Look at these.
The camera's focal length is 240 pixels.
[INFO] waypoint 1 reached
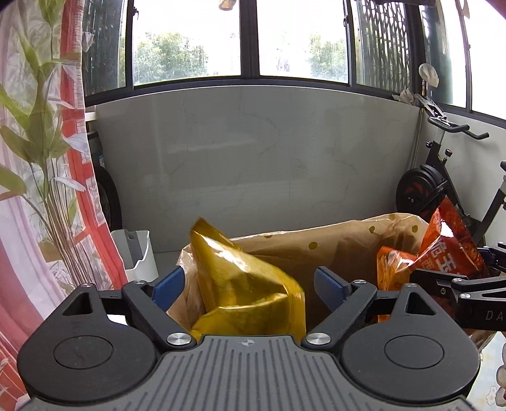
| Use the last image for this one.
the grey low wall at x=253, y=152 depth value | 133.8cm |
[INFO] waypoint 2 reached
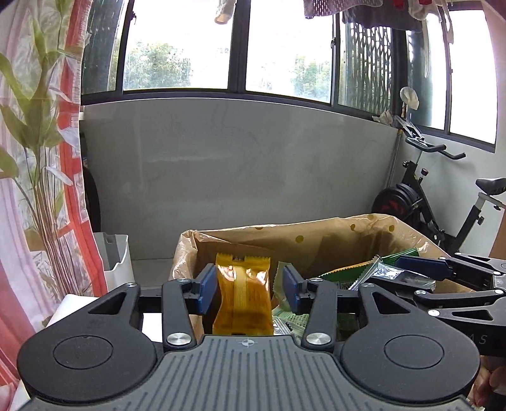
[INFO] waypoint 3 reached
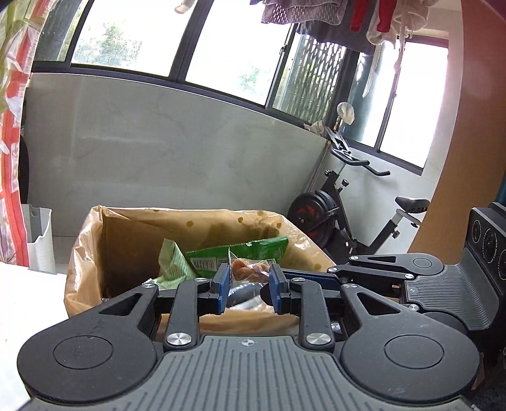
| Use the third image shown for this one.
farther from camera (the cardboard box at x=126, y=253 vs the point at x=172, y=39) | The point at x=172, y=39 |
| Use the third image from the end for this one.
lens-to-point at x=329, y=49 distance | 126.3cm |
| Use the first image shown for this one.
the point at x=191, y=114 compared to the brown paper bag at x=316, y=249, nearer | The brown paper bag at x=316, y=249 |
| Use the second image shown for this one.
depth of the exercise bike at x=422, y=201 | 125.0cm |
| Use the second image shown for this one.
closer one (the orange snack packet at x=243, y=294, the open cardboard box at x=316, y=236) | The orange snack packet |
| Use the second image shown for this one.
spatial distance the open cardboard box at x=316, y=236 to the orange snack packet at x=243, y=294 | 18.9cm |
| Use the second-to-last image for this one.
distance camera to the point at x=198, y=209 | 142.1cm |
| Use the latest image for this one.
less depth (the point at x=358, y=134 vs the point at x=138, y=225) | The point at x=138, y=225 |
